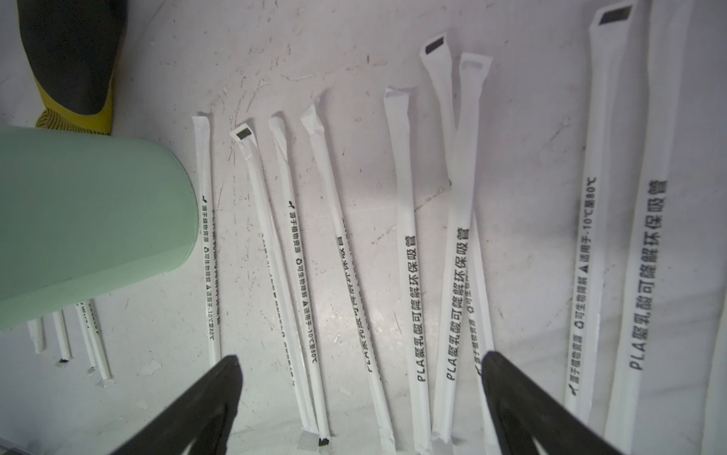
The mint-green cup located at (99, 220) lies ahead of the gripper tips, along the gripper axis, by 2.6 inches.
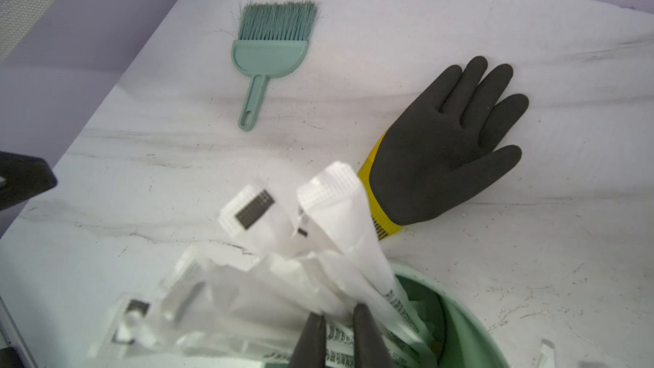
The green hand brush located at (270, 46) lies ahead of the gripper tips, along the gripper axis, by 13.1 inches.
